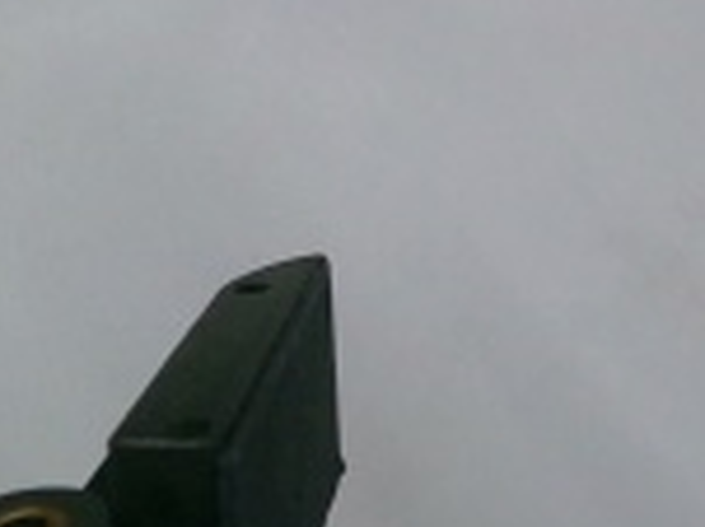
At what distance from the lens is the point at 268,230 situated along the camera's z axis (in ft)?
0.769

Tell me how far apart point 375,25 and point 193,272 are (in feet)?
0.300

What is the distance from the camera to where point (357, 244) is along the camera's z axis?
23.8 cm

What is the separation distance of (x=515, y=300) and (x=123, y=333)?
0.289ft

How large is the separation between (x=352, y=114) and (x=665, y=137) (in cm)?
9.1

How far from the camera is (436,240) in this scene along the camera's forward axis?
243mm

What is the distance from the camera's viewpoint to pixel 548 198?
25.8 cm

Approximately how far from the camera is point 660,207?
26.4 cm

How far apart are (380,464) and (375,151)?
0.081 m

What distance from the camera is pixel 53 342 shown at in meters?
0.211

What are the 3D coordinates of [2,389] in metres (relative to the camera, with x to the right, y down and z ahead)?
(-0.065, 0.024, 0.205)

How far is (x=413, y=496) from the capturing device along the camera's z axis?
210mm

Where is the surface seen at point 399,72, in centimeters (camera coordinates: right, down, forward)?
(1.3, -5.0, 26.8)

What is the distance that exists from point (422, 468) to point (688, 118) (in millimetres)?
139

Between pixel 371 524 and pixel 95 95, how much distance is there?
116mm

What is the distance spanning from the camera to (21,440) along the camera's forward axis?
0.200 m

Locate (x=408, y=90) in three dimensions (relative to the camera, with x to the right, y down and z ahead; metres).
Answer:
(0.016, -0.045, 0.266)

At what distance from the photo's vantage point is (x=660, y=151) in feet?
0.903
